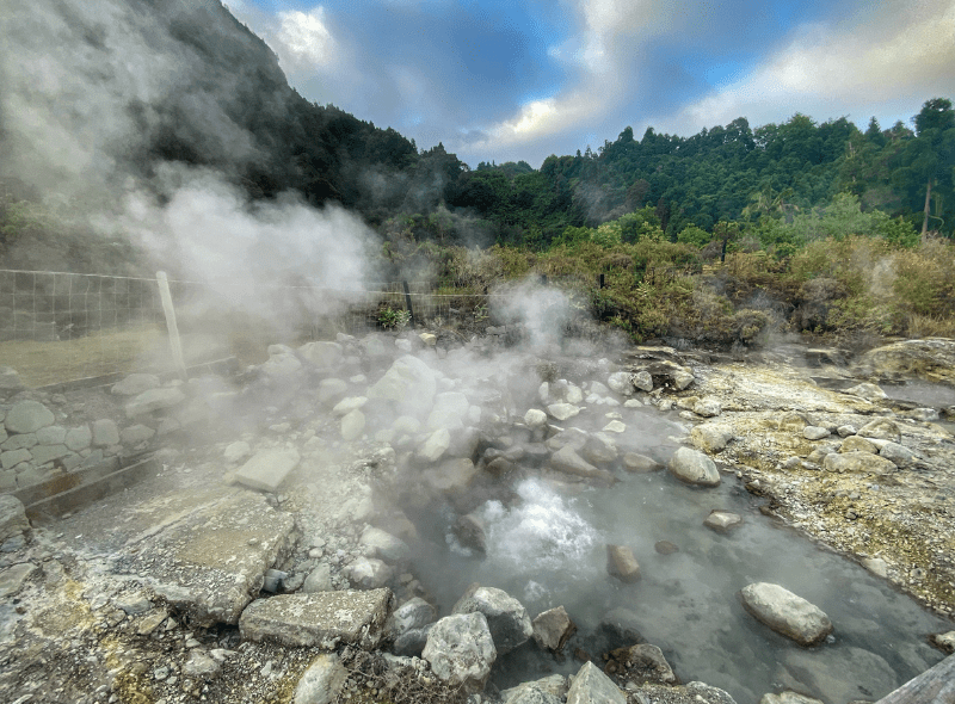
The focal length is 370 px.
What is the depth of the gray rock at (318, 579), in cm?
217.1
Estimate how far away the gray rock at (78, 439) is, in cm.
287.7
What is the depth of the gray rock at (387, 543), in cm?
253.5
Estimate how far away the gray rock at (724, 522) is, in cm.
285.9
